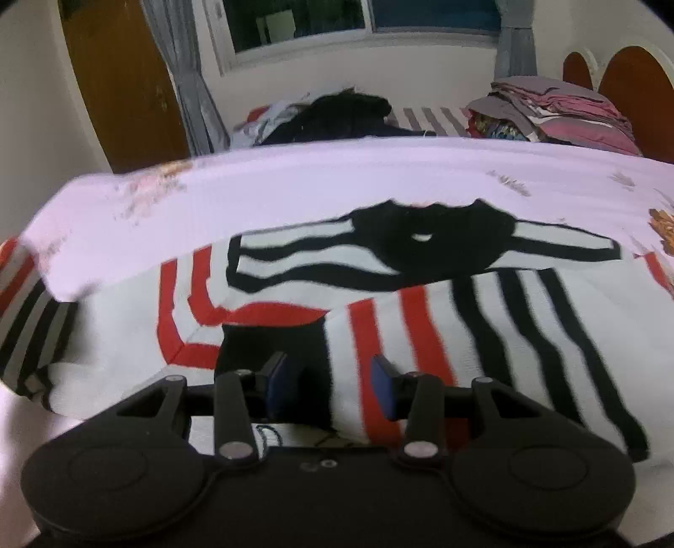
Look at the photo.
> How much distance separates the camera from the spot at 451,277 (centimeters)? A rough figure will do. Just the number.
23
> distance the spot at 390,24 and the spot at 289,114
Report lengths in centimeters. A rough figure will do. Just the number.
89
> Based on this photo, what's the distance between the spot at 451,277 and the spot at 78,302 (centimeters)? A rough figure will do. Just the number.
39
